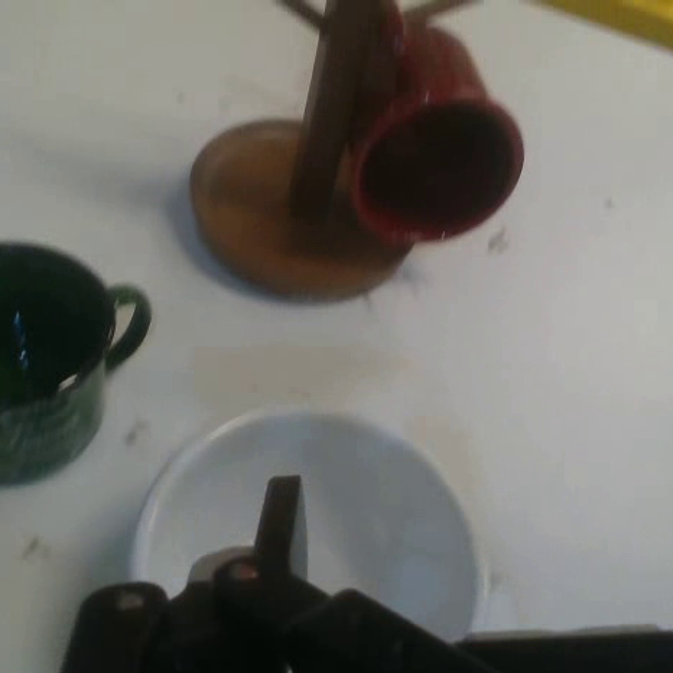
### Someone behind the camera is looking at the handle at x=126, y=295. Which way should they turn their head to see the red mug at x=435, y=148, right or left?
right

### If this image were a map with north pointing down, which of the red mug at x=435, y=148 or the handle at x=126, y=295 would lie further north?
the handle

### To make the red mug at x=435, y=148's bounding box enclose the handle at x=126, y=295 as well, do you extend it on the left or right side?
left

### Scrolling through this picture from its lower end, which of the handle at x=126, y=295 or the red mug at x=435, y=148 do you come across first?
the handle

